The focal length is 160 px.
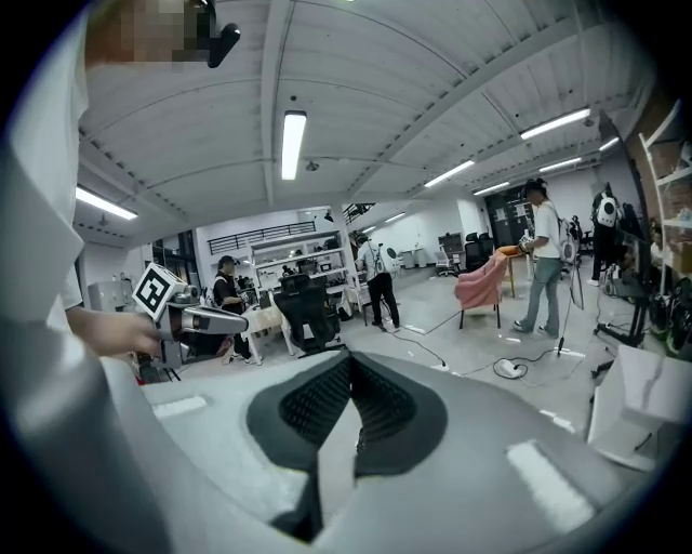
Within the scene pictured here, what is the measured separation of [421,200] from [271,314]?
17.029 feet

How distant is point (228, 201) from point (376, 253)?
3.238 m

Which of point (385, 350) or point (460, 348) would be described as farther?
point (385, 350)

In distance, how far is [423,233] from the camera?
5.245 meters

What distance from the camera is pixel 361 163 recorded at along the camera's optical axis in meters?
2.817

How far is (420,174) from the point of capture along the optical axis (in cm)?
360.8

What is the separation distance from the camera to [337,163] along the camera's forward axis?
8.797 feet

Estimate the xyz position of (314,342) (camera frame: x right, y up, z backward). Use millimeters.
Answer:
(-375, -736, -1636)

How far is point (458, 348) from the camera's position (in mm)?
1509

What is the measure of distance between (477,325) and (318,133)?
3.364 meters

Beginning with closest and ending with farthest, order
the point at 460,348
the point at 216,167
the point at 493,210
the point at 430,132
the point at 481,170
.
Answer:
the point at 460,348 < the point at 216,167 < the point at 430,132 < the point at 481,170 < the point at 493,210

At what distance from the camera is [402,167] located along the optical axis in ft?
10.358

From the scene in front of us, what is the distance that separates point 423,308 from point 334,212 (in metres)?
2.999

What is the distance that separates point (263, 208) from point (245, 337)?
2.764 m

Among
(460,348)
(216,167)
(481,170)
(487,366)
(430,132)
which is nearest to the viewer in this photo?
(487,366)

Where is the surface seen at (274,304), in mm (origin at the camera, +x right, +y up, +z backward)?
(-1121, -471, -2285)

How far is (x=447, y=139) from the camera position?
2202mm

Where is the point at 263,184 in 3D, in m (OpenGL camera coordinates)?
(-1.642, 1.684, -2.689)

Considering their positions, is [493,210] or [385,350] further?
[493,210]

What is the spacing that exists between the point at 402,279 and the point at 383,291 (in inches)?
115.25

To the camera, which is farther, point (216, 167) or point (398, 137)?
point (398, 137)

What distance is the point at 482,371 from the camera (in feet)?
3.546

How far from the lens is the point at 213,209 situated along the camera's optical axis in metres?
2.888
